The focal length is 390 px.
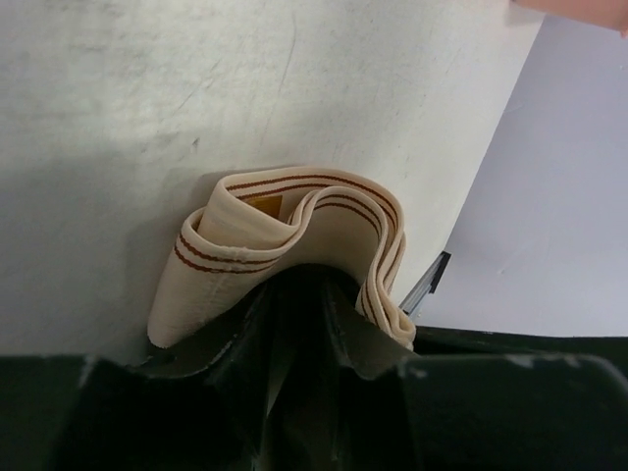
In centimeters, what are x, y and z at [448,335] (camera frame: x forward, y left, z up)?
(10.2, -3.6, -2.5)

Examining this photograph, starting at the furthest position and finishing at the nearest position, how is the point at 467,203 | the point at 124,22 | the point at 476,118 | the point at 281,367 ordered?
the point at 467,203
the point at 476,118
the point at 281,367
the point at 124,22

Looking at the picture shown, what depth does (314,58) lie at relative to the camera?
4.54 inches

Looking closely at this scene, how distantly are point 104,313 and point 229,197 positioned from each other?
0.130ft

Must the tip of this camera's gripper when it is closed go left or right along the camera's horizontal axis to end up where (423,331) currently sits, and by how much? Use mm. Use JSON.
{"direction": "right", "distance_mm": 36}

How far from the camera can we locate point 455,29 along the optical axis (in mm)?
216

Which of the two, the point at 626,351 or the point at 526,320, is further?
the point at 526,320

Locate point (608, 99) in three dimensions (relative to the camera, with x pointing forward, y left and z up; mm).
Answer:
(543, -423, 200)

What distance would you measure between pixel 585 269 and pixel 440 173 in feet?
1.459

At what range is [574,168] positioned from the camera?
0.592 metres

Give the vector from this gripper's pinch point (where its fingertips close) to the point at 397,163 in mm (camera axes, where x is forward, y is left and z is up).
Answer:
(82, -57, 63)

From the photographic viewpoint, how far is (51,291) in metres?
0.076

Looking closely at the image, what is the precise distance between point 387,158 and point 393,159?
1.3 cm

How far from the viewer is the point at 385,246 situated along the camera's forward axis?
0.407 feet

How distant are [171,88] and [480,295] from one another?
76.6 centimetres

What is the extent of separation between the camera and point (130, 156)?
7.7cm

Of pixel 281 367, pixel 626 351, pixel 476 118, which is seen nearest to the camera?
pixel 626 351

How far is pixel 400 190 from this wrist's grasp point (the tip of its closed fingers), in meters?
0.140

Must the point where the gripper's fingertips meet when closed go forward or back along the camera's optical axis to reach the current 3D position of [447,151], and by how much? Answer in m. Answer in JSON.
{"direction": "forward", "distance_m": 0.192}

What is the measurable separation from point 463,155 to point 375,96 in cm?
29.3

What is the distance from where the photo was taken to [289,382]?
129 mm

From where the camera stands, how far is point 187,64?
7.9cm

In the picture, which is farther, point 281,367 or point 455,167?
point 455,167

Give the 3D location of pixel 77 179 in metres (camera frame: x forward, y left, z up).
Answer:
(0.070, 0.043, 0.011)

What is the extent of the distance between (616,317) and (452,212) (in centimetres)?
34.7

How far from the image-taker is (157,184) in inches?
3.40
